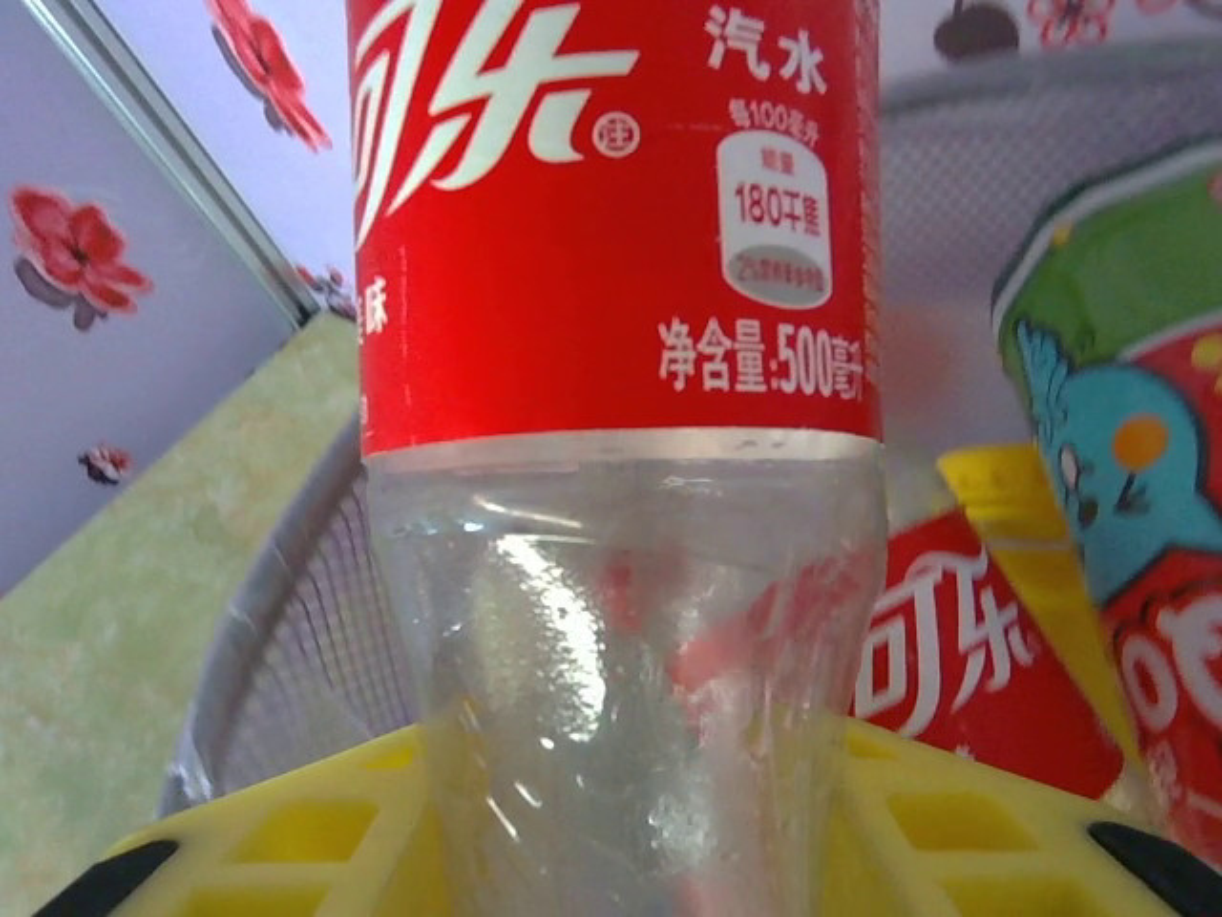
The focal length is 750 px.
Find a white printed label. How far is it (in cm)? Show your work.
Position in the image: (770, 176)
Edges: (771, 133), (778, 307)
Size in the image = sqrt((778 - 771)^2 + (307 - 133)^2) = 174 px
True size: about 1.6 cm
Depth = focal length * true size / size in the image = 750 * 1.6 / 174 = 6.9 cm
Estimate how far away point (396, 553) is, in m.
0.08
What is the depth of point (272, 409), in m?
0.64
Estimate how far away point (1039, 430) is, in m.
0.14
